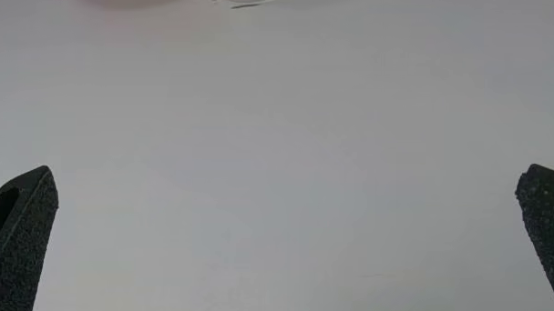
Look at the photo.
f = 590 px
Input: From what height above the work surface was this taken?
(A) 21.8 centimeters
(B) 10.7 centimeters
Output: A
